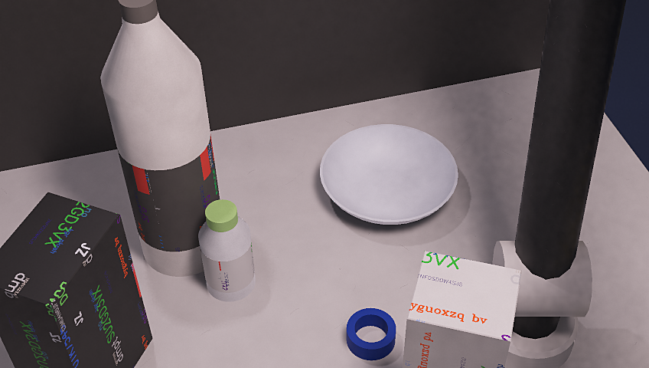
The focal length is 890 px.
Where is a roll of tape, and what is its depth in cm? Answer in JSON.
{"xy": [370, 347], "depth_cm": 83.8}
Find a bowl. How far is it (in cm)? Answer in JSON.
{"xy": [389, 174], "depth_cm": 101.7}
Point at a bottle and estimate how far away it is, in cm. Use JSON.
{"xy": [226, 252], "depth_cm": 84.7}
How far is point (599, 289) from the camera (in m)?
0.91
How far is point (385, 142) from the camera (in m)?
1.03
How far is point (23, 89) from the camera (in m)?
0.96
